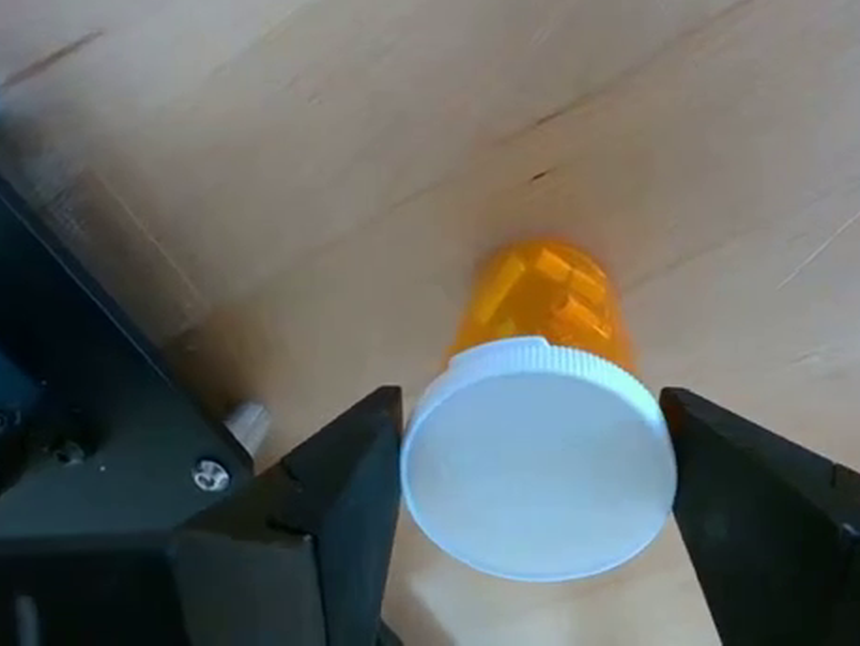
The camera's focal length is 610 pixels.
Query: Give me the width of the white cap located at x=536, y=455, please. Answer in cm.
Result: 4.3cm
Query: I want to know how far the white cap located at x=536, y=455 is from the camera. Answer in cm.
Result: 9.5cm
